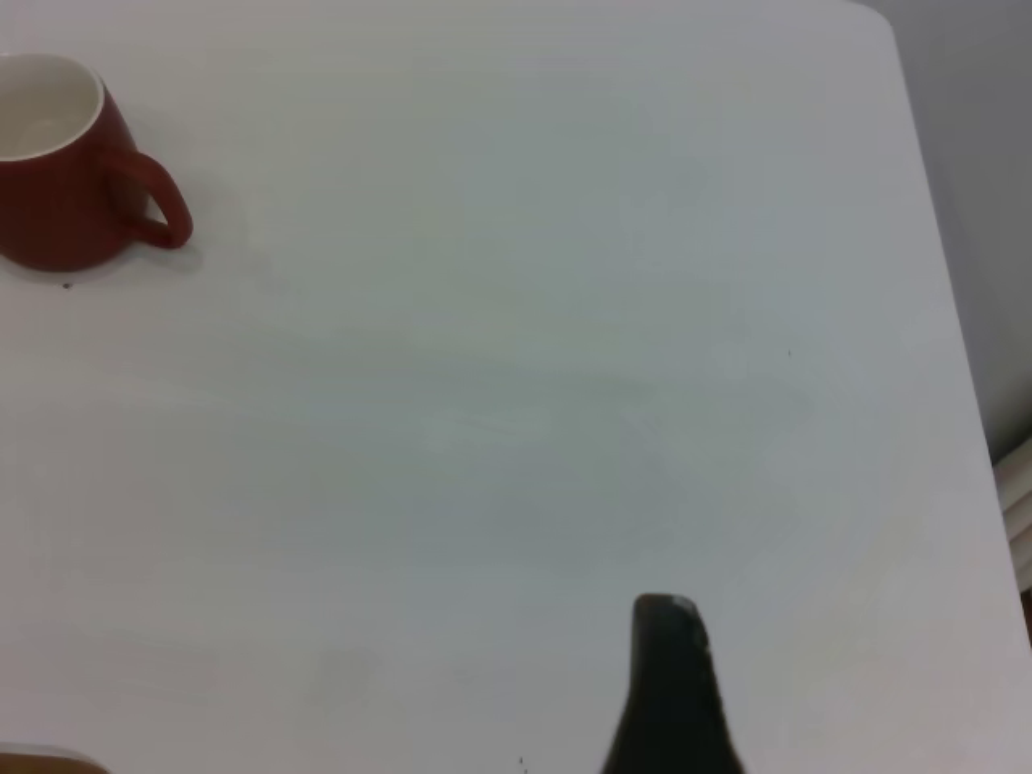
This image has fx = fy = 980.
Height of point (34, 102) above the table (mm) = 71
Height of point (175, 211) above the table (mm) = 45
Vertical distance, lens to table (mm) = 469
